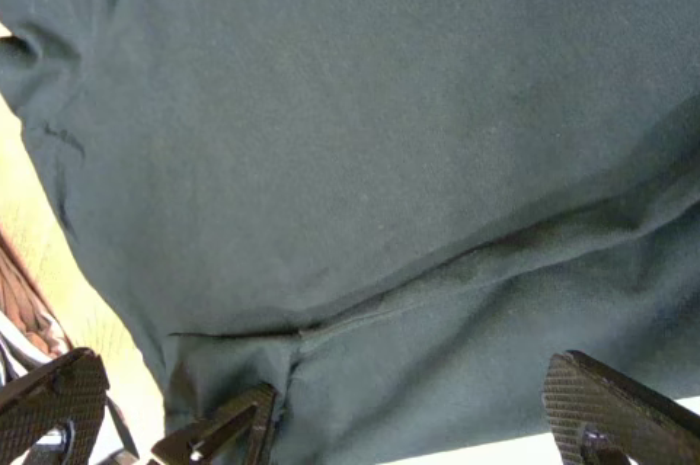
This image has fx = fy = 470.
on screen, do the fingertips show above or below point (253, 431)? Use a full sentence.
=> In the picture, the fingertips are above point (253, 431).
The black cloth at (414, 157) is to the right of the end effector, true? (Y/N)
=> Y
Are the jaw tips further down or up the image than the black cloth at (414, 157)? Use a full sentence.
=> In the image, the jaw tips appear further down.
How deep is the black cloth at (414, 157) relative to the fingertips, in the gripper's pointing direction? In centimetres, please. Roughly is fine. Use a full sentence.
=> Ignoring sideways offset, the black cloth at (414, 157) is ahead of the fingertips along the approach axis by 14 centimetres.
